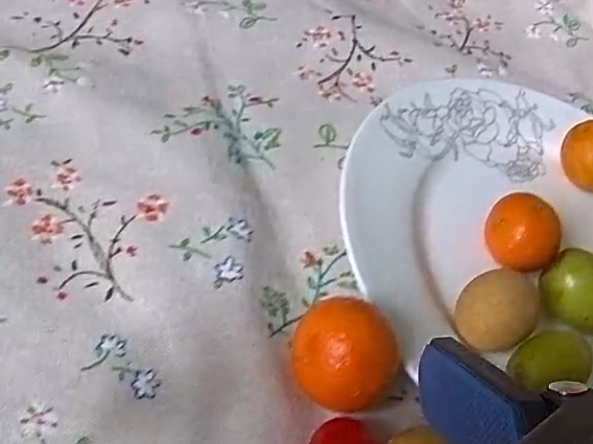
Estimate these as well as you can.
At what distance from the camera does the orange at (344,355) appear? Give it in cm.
19.2
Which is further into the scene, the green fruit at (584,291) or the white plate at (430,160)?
white plate
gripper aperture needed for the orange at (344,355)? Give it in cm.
3.2
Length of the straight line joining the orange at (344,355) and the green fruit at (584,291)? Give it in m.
0.101
